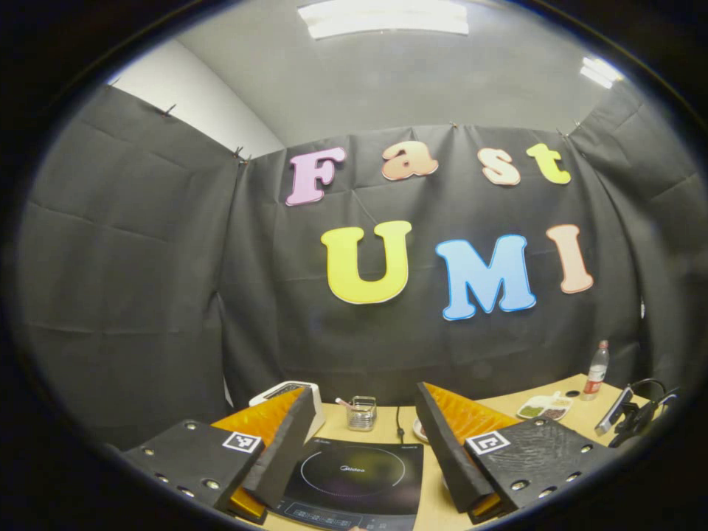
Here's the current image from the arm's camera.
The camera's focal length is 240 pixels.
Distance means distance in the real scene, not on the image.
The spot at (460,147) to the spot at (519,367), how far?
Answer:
111.7 cm.
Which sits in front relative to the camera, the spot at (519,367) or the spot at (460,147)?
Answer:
The spot at (519,367).
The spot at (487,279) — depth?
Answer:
74.2 cm.
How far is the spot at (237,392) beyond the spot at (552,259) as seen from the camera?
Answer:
12.5 cm.
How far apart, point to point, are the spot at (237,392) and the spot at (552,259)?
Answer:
146.2 cm.
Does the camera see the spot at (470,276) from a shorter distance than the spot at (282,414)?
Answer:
Nope.
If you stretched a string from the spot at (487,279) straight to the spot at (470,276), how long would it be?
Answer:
6.6 cm.
